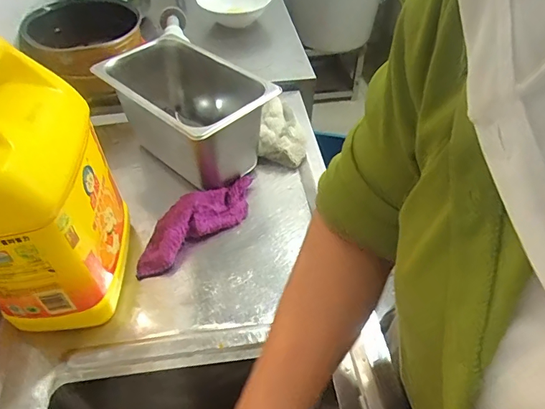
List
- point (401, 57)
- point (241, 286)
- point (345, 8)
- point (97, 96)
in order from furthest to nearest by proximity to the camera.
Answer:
point (345, 8)
point (97, 96)
point (241, 286)
point (401, 57)

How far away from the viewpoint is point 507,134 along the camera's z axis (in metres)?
0.187

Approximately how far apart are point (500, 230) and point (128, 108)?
2.240 feet

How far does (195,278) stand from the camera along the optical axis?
0.555m

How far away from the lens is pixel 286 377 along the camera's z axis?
0.329 metres

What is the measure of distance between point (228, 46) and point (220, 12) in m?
0.075

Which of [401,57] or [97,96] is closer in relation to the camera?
[401,57]

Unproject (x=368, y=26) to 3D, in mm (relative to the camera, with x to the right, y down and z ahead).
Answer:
(416, -776, 1877)

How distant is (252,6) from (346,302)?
95.0cm

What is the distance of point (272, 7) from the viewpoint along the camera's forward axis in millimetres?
997

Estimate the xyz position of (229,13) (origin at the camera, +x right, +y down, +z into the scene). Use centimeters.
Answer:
(-9.8, -43.6, 97.9)

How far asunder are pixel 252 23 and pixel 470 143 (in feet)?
2.940

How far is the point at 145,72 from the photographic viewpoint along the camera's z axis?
72.3 cm

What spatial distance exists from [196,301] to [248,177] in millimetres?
225

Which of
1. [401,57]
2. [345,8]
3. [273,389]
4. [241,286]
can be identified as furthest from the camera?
[345,8]

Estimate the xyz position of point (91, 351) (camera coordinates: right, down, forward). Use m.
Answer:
(-0.210, 0.171, 0.490)

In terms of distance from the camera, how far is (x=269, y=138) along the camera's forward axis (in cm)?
70.9

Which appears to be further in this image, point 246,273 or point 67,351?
point 246,273

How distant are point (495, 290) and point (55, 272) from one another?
0.385 metres

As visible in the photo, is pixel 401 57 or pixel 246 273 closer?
pixel 401 57

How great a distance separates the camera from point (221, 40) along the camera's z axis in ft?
3.202

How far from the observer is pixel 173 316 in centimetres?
51.8

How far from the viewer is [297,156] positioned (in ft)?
2.311
